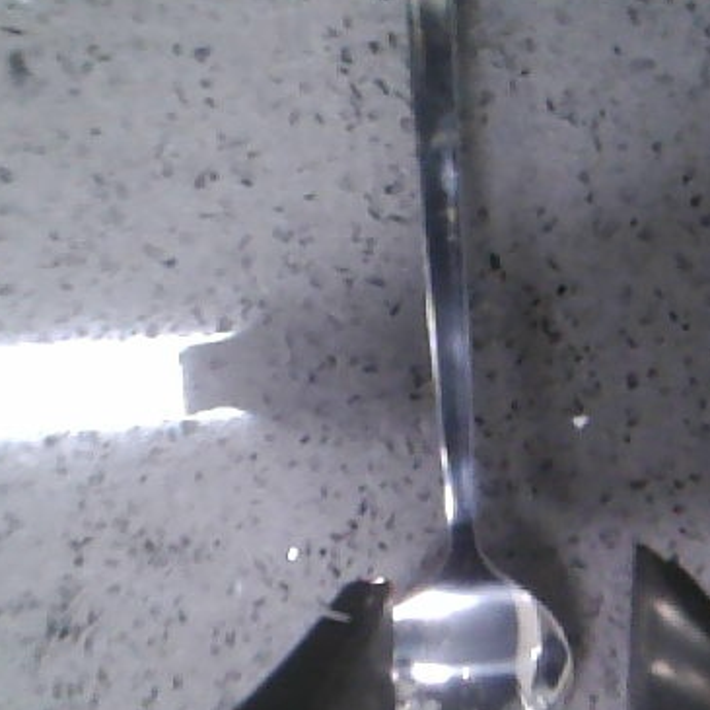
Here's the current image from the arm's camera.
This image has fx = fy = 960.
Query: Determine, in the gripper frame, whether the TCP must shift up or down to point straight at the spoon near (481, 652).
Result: down
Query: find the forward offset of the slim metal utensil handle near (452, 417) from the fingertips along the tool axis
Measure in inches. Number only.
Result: 2.2
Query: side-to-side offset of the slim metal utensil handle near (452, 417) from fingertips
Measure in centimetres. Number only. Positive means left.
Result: +1.2
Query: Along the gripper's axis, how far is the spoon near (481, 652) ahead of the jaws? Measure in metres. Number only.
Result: 0.050
